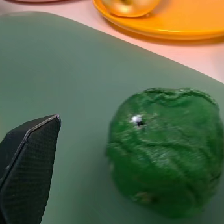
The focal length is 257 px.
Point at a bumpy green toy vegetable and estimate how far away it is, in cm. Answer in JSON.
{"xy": [165, 151], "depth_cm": 9.8}
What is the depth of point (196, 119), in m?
0.106
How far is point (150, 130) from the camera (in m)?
0.103
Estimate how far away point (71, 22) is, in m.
0.274
